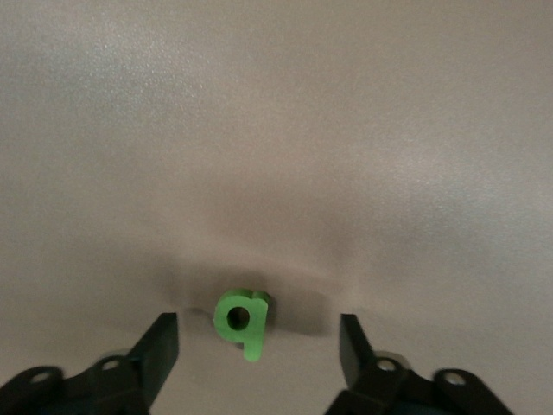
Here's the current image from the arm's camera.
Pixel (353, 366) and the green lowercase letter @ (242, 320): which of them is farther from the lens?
green lowercase letter @ (242, 320)
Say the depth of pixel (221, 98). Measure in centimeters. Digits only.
14.2
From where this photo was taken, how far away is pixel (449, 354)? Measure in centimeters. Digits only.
16.7
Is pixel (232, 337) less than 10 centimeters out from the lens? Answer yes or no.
no
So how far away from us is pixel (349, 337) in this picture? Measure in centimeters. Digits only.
13.2
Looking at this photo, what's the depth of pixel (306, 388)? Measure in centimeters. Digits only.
16.9
